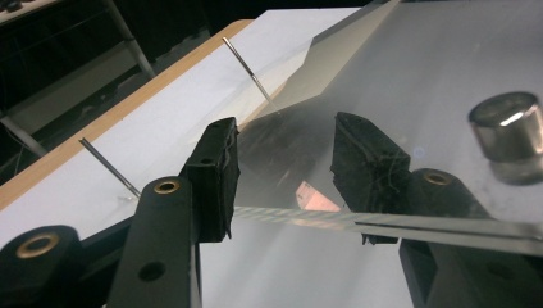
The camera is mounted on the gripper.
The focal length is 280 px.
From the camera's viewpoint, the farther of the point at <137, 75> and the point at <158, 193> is the point at <137, 75>.
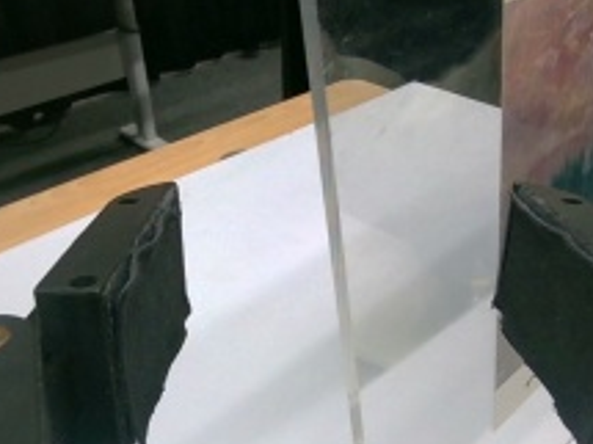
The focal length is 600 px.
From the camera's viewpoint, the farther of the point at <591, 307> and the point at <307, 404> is the point at <307, 404>.
